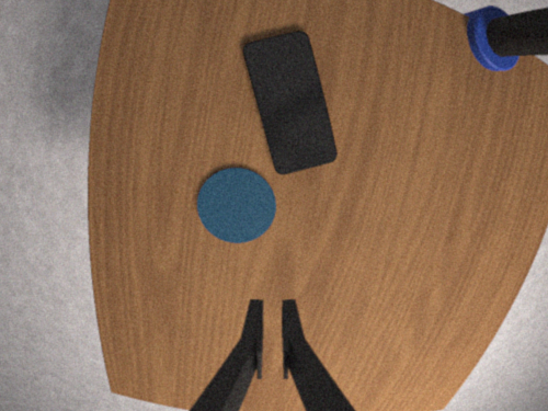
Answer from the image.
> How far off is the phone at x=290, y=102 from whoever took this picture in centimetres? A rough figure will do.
33 cm.
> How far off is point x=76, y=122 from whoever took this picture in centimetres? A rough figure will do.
98 cm.
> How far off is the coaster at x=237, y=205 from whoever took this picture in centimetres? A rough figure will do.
37 cm.
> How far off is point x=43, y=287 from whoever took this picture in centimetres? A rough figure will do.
120 cm.
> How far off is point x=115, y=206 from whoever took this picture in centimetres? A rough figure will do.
36 cm.
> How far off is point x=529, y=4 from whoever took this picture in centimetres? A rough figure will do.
88 cm.
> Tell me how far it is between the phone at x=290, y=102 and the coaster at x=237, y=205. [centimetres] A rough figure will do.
13 cm.
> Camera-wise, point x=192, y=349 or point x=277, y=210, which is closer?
Point x=277, y=210.
